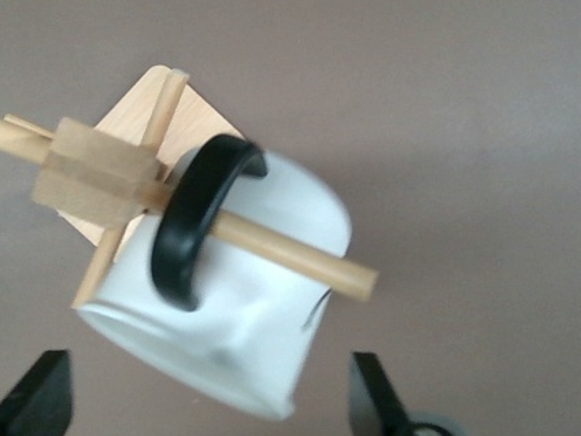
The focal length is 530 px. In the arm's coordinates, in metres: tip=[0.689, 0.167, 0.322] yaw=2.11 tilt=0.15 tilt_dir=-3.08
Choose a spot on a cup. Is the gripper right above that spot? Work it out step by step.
Cup: at (240, 316)
Where the gripper would land: (210, 362)
Gap right in the picture ≈ 0.011 m
Gap up in the picture ≈ 0.017 m
Picture right, in the arm's axes = (cos(yaw), sin(yaw)) = (cos(2.11), sin(2.11)) = (-0.513, 0.858)
Picture up, in the arm's axes = (-sin(yaw), cos(yaw)) = (-0.858, -0.513)
Move = gap right × picture right + gap up × picture up = 0.011 × (-0.513, 0.858) + 0.017 × (-0.858, -0.513) = (-0.020, 0.001) m
Target = tip + move = (0.689, 0.167) + (-0.020, 0.001) = (0.669, 0.168) m
Distance to move = √((-0.020)² + 0.001²) = 0.02002 m
Lined up (within 0.02 m)? 0.02002 ≥ 0.02, so no
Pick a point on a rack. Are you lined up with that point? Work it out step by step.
Rack: at (96, 181)
Where the gripper would land: (210, 362)
Gap right in the picture ≈ -0.031 m
Gap up in the picture ≈ 0.063 m
Picture right, in the arm's axes = (cos(yaw), sin(yaw)) = (cos(2.11), sin(2.11)) = (-0.513, 0.858)
Picture up, in the arm's axes = (-sin(yaw), cos(yaw)) = (-0.858, -0.513)
Move = gap right × picture right + gap up × picture up = -0.031 × (-0.513, 0.858) + 0.063 × (-0.858, -0.513) = (-0.038, -0.059) m
Target = tip + move = (0.689, 0.167) + (-0.038, -0.059) = (0.651, 0.108) m
Distance to move = √((-0.038)² + (-0.059)²) = 0.070 m
Lined up (within 0.02 m)? 0.070 ≥ 0.02, so no
